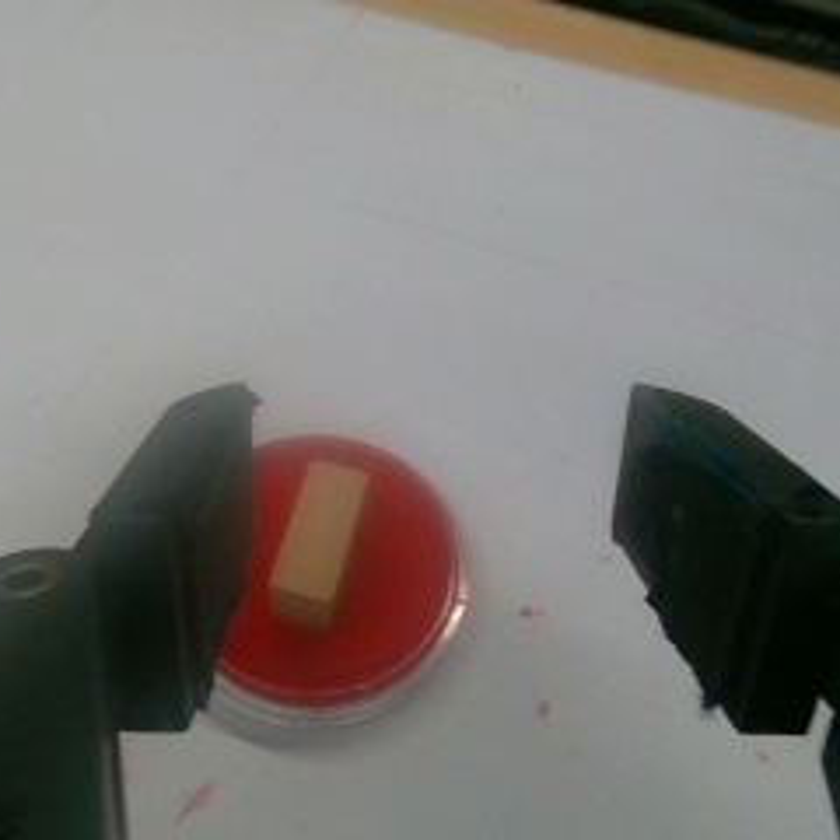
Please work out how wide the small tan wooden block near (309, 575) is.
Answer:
It's about 16 millimetres across.
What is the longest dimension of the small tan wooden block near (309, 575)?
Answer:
It measures roughly 38 millimetres.
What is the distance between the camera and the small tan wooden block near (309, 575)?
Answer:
It's roughly 172 millimetres from the lens.
